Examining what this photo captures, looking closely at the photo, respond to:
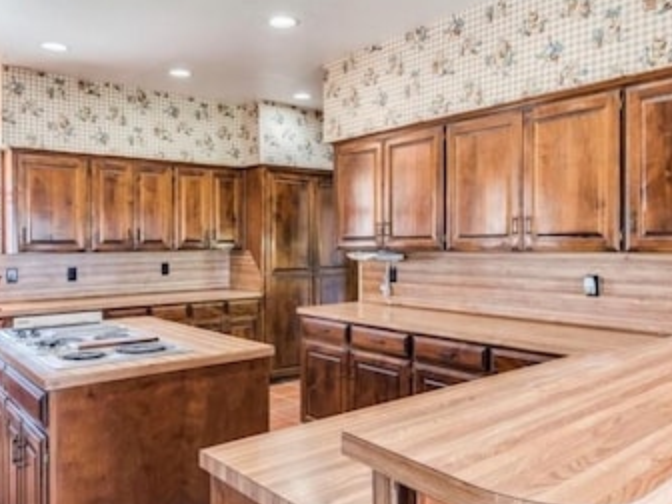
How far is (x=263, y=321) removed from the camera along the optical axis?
5507 mm

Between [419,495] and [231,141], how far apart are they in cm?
524

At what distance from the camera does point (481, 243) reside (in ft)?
11.0

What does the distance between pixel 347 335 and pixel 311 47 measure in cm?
197

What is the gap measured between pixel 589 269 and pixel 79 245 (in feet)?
12.5

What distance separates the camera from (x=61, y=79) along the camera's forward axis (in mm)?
4743

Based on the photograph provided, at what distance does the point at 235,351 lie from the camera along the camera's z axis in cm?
248

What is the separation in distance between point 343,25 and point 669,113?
193cm

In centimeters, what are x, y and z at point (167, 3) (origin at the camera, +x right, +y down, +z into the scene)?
(-93, -137, 324)

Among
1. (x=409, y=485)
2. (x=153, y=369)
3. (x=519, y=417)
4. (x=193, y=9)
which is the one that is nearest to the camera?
(x=409, y=485)

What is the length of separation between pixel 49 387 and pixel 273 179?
12.3 ft

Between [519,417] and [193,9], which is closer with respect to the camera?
[519,417]

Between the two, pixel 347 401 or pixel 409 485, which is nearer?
pixel 409 485

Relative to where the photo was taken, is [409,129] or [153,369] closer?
[153,369]

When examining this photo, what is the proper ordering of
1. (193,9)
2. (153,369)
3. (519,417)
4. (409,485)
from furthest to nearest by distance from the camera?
(193,9), (153,369), (519,417), (409,485)

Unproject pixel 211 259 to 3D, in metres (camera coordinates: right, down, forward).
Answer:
(-1.25, 0.07, 5.97)

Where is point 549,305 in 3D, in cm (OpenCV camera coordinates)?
(120, 30, 333)

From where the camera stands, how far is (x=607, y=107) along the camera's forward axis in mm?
2752

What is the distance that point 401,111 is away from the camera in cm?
384

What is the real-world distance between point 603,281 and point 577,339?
527 mm

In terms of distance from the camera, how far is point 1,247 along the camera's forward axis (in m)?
4.66

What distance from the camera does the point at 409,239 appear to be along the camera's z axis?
377cm

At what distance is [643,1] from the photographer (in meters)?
2.61
